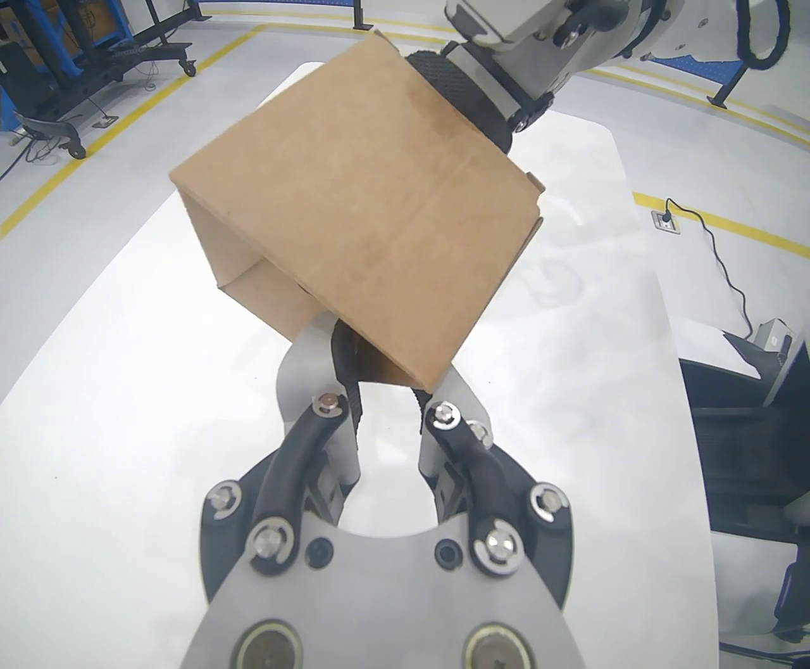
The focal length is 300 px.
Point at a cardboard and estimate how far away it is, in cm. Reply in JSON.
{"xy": [403, 215], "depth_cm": 9.9}
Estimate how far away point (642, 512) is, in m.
0.221
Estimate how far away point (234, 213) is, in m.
0.079
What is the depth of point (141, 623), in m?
0.163
